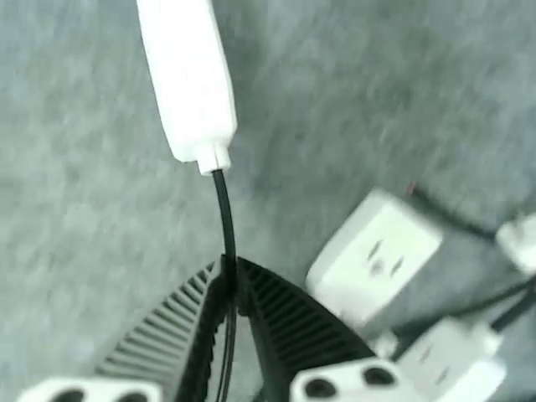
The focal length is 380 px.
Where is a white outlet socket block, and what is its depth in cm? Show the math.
Position in the image: (386, 242)
Edges: (338, 231), (403, 286)
Apparent size = √((403 − 338)² + (286 − 231)²) = 85 px
Physical size ≈ 3.2 cm
Depth = focal length × physical size ÷ apparent size = 380 × 3.2 ÷ 85 = 14.3 cm
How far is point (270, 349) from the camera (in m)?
0.087
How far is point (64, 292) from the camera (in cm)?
15.5
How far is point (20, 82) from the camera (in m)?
0.133
